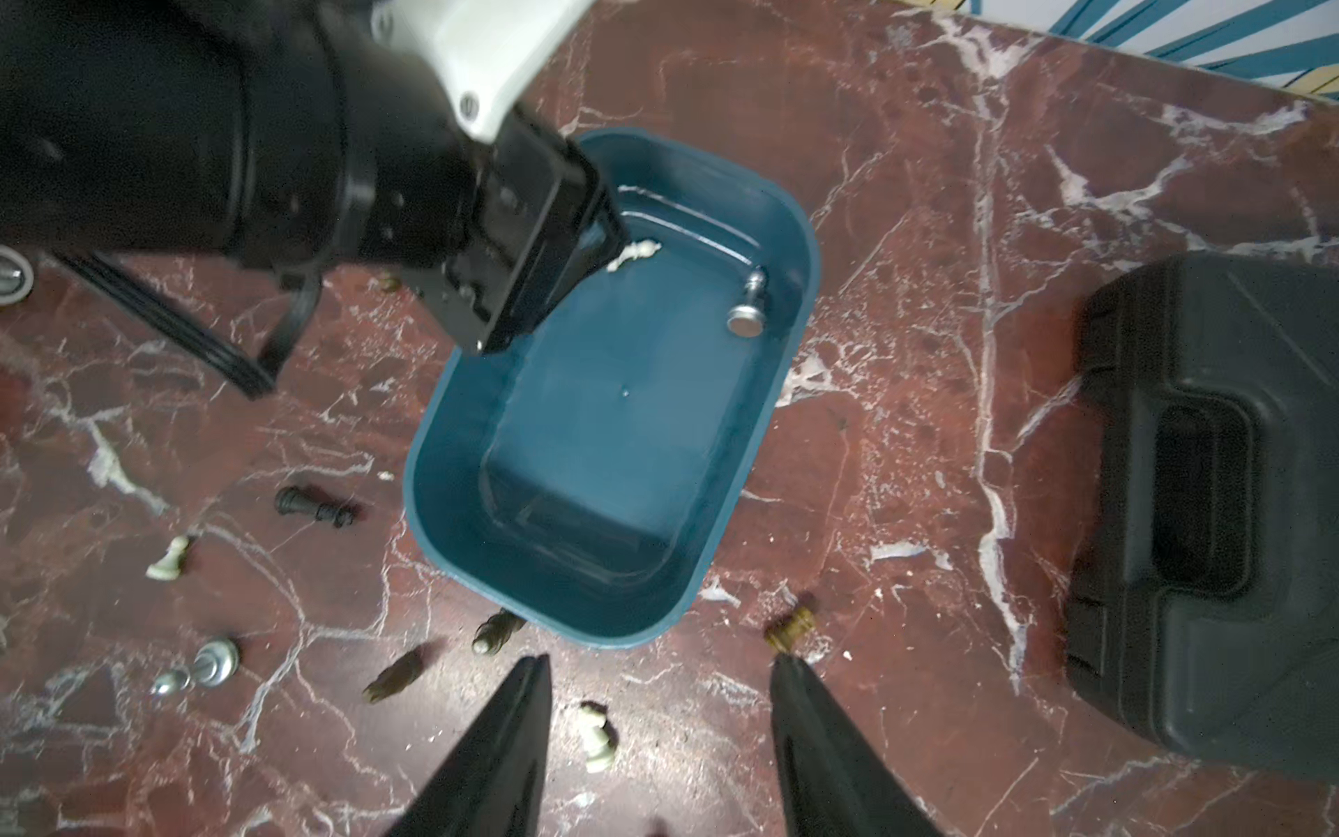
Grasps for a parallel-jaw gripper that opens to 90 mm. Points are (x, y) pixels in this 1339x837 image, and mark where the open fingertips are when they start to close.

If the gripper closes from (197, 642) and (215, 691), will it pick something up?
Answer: Yes

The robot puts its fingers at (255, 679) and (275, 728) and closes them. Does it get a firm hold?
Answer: No

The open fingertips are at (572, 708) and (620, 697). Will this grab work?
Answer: No

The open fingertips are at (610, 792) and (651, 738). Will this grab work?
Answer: No

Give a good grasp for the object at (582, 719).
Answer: [[584, 769], [622, 713]]

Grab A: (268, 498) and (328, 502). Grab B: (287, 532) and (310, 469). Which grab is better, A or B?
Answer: B

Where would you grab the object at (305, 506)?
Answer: [[315, 534], [329, 481]]

